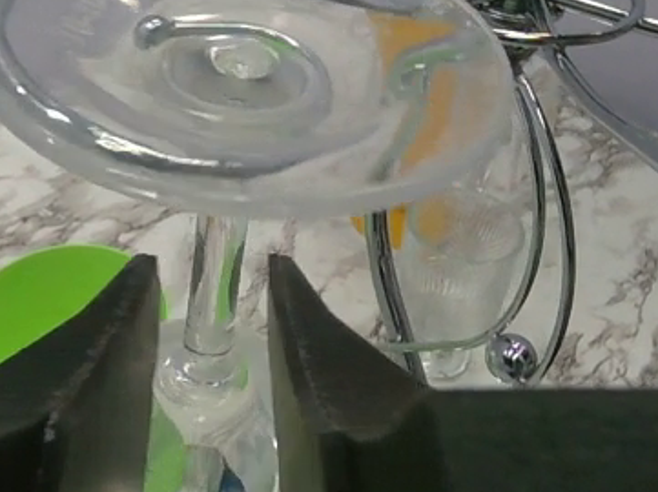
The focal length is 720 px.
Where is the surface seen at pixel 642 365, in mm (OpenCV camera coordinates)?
(209, 79, 514)

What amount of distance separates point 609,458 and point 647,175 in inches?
27.55

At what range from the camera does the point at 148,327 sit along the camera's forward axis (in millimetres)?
123

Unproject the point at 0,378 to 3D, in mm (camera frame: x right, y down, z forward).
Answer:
(-39, 16, 83)

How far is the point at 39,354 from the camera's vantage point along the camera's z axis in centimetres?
9.2

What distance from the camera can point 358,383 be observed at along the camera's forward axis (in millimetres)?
86

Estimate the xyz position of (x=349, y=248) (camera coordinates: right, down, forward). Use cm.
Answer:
(1.4, 0.1, 56.3)

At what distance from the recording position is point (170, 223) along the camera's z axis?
0.562 m

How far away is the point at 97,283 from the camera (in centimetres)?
31.1

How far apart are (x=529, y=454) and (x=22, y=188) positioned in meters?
0.601

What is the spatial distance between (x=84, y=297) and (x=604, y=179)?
0.507m

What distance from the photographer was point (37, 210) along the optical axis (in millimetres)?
555

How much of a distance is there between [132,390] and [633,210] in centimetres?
60.4

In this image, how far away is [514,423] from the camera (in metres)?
0.035

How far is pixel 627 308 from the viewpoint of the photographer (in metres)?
0.550

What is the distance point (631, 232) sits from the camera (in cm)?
61.6

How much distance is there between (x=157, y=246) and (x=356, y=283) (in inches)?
6.03
